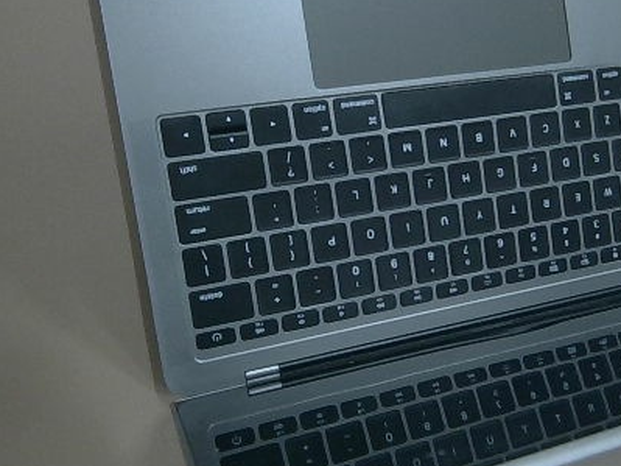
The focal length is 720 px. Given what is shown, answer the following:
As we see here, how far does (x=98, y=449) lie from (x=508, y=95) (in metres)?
0.25

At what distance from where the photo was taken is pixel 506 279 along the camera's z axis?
354 millimetres

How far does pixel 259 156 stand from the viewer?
32.1cm

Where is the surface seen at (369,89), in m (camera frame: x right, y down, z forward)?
(0.027, -0.066, 0.333)

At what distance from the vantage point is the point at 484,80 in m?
0.35

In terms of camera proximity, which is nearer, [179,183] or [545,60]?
[179,183]

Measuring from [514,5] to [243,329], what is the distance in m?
0.20

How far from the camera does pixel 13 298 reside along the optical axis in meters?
0.31

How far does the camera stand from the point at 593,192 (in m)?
0.36

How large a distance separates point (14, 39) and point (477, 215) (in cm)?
21.7

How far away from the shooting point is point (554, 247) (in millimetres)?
360

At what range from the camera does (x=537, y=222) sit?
358 millimetres

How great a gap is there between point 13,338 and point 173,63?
0.431 ft

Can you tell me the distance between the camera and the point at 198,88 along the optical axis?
1.030ft

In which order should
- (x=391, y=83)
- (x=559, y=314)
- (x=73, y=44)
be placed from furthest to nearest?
(x=559, y=314) > (x=391, y=83) > (x=73, y=44)

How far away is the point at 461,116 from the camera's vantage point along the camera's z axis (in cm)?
34.4

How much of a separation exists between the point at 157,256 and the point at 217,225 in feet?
0.09

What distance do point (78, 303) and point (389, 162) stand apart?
0.15m

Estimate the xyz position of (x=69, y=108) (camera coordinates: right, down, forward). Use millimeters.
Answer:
(-100, -52, 309)

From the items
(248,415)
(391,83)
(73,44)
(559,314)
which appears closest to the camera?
(248,415)

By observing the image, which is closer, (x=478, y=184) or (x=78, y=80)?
(x=78, y=80)

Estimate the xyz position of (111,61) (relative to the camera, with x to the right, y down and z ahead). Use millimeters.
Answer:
(-82, -71, 305)

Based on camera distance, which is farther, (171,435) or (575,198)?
(575,198)
